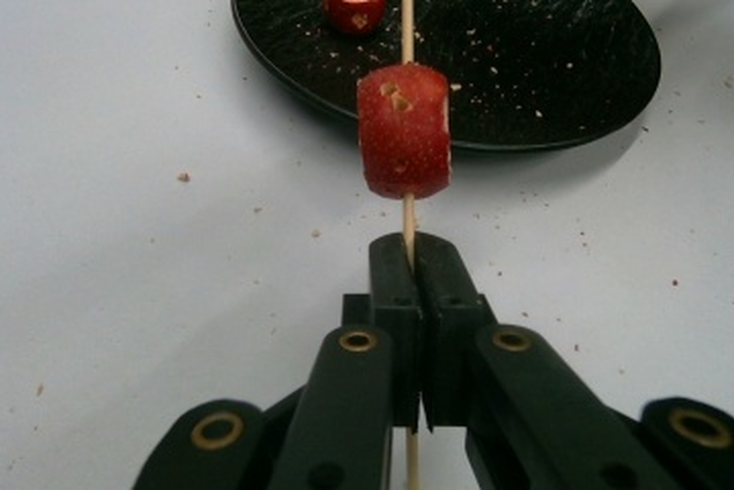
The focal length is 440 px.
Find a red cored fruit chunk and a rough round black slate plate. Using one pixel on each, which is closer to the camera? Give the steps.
Red cored fruit chunk: at (402, 88), depth ~ 7.9 cm
Rough round black slate plate: at (547, 64), depth ~ 21.7 cm
Depths: 7.9 < 21.7
Closer to the camera: red cored fruit chunk
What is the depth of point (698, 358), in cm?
14.8
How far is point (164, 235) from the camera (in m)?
0.15
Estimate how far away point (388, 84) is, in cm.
8.0
